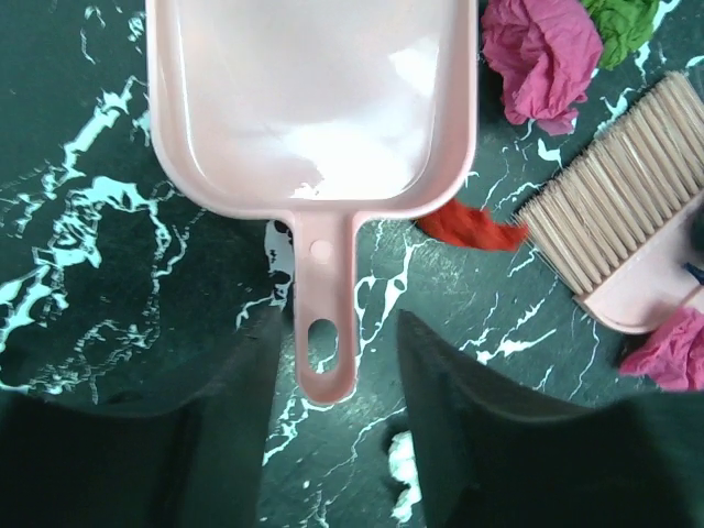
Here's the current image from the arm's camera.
1. Distance of the pink dustpan from the gripper fingertips (centimeters)? Number only.
10.3
